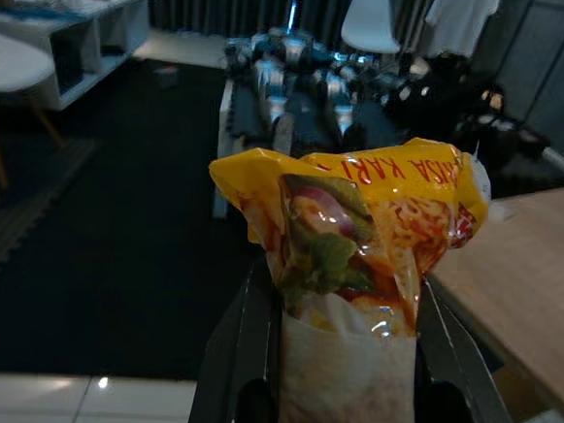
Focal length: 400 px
Would you say the wooden table near [545, 287] is behind the point at [322, 218], depth-wise, from the camera's view?
Answer:
yes
